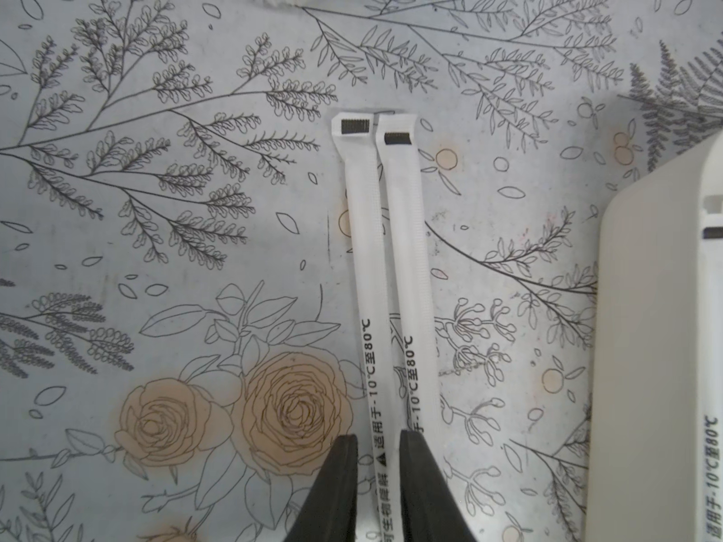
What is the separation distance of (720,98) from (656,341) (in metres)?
0.125

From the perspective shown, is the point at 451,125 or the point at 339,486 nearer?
the point at 339,486

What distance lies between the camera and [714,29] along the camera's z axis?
0.133 m

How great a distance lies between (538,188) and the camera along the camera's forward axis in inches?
4.69

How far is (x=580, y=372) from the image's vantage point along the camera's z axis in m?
0.115

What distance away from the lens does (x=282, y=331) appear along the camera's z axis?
105 mm

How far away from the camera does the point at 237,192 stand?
0.108 metres

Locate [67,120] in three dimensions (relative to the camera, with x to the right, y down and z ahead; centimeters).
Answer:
(-9.6, -4.6, 10.5)

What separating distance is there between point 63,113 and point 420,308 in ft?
0.441

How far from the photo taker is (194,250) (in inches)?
4.14

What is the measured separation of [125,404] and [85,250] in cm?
4.8

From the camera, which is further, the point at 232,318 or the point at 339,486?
the point at 232,318

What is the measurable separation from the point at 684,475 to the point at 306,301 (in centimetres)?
11.5

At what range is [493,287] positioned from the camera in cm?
11.4

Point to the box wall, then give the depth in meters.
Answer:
[649, 329], 0.091 meters

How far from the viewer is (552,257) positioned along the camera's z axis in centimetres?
11.8

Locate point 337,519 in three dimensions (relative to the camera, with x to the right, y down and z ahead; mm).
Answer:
(-5, 49, 65)
